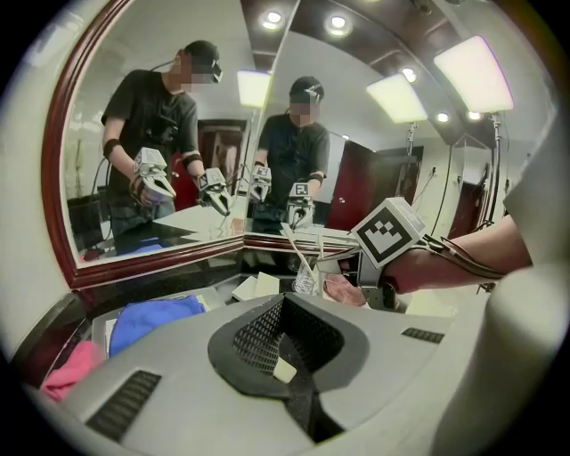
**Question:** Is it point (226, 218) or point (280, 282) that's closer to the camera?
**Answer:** point (226, 218)

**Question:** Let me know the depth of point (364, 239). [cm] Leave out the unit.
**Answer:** 16.0

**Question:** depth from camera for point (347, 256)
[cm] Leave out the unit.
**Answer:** 19.7

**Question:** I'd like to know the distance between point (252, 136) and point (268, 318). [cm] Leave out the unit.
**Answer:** 34.1

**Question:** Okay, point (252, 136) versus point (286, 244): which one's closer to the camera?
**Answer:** point (252, 136)

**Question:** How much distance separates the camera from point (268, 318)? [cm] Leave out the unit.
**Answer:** 8.1

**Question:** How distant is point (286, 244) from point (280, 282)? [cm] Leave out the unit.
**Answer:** 12.0

